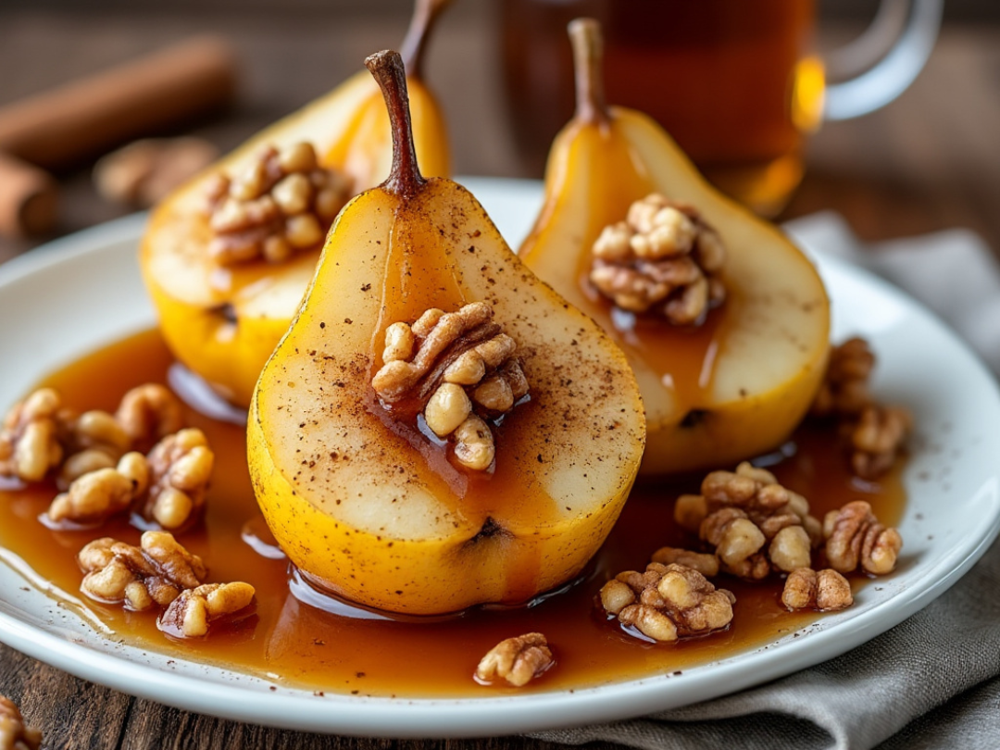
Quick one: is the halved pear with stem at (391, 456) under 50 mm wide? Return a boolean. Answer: False
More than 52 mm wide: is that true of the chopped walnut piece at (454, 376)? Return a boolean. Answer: False
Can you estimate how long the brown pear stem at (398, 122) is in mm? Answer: 29
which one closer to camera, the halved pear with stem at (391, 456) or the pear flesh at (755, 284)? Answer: halved pear with stem
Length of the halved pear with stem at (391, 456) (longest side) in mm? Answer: 105
